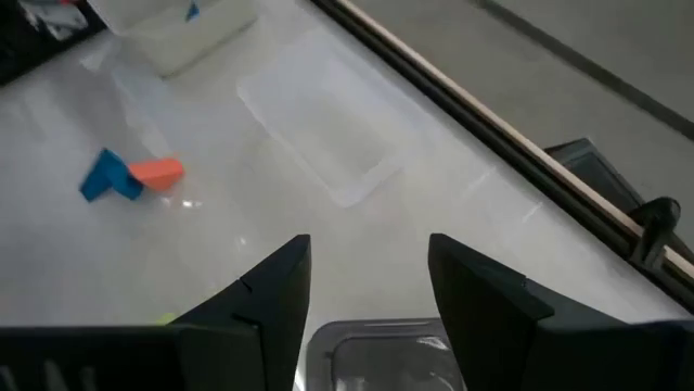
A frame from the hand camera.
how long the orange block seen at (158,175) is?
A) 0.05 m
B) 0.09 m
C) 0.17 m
A)
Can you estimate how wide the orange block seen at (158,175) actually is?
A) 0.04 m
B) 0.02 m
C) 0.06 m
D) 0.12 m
A)
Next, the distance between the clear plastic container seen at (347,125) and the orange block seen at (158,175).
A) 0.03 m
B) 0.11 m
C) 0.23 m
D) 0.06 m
C)
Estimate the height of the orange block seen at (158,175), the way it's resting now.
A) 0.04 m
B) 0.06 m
A)
